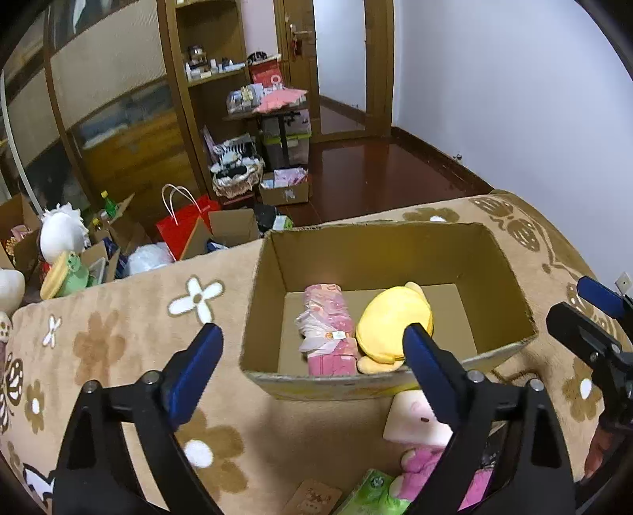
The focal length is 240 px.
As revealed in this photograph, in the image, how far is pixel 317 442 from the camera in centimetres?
19.2

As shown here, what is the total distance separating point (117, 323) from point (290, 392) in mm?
312

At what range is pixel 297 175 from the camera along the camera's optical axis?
1.167 m

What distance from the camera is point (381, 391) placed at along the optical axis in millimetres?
189

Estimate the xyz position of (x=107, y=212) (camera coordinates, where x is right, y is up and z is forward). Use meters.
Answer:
(-0.914, 0.204, 0.783)

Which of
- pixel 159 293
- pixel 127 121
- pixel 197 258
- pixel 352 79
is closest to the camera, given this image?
pixel 159 293

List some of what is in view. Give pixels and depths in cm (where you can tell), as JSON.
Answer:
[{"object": "yellow round plush toy", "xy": [392, 321], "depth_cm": 23.1}, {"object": "tan flowered plush blanket", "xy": [119, 317], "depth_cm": 29.5}, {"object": "open brown cardboard box", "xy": [484, 290], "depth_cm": 22.4}, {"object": "green packet", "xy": [372, 495]}]

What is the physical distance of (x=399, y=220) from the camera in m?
0.390

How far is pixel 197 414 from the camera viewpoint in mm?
211

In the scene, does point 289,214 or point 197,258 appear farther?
point 289,214

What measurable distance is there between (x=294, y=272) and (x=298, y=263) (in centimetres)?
1.6

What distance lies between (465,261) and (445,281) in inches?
1.70

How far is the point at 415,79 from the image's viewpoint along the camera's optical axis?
53.83 inches

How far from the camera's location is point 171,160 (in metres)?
1.038

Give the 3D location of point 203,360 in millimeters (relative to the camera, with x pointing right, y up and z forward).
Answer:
(-43, -40, 84)

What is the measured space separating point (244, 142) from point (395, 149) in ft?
3.957

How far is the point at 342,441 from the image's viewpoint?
0.191 m

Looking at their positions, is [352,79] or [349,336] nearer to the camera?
[349,336]
